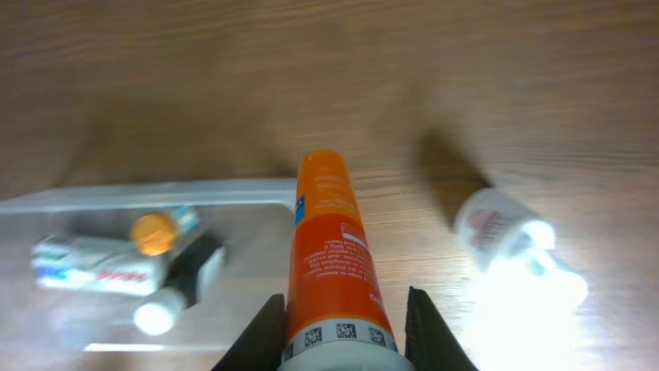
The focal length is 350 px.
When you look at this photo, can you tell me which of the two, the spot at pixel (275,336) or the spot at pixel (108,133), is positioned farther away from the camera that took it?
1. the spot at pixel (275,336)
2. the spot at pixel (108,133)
2
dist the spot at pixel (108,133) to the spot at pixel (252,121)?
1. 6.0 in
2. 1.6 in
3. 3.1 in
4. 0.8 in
1
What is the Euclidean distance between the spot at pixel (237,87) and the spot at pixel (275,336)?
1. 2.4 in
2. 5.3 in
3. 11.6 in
3
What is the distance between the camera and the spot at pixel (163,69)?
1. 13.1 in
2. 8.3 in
1
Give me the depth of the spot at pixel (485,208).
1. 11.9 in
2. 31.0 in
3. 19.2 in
1
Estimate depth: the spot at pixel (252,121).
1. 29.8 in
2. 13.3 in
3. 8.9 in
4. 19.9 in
2
